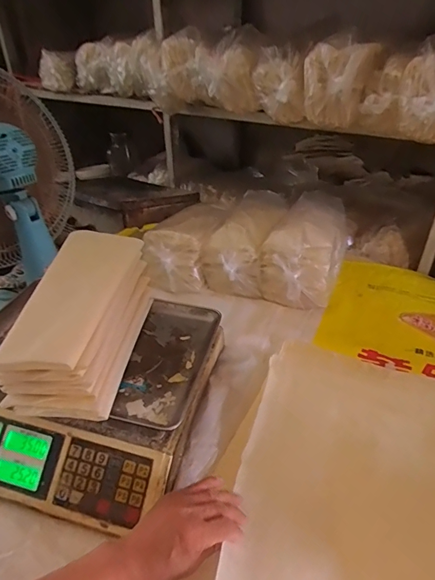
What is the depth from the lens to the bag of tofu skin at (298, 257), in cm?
81.9
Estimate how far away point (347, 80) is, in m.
0.70
